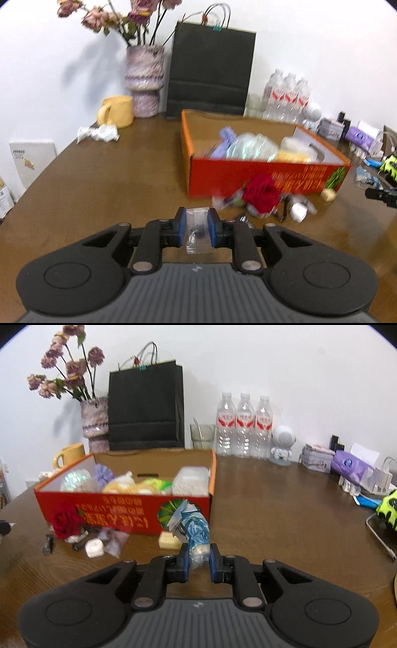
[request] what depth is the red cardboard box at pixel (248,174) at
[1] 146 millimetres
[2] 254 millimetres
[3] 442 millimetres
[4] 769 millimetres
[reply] 2
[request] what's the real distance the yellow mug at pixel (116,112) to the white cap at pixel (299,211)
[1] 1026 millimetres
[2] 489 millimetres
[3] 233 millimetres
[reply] 2
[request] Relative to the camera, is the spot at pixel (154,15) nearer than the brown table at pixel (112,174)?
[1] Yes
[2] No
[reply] 2
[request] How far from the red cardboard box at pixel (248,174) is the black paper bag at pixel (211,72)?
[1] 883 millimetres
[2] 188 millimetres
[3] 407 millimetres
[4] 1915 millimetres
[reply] 3
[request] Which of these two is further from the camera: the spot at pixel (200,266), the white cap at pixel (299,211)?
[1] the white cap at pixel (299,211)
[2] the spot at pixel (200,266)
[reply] 1
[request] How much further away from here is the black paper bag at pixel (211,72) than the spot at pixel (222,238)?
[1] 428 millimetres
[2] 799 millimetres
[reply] 1
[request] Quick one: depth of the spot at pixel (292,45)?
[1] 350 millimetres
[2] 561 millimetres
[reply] 2
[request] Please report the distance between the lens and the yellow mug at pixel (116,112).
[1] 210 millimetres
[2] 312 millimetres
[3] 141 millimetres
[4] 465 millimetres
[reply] 4
